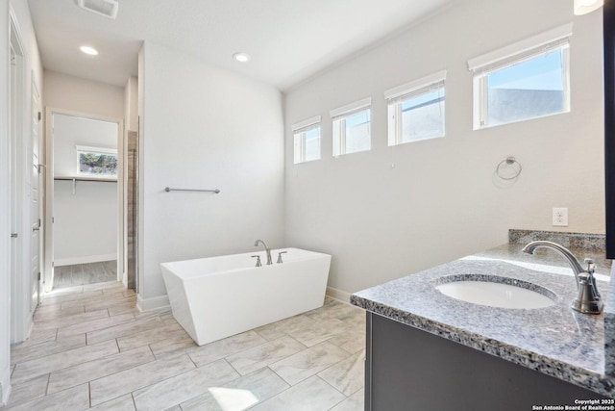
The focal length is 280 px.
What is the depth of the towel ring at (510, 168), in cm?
199.2
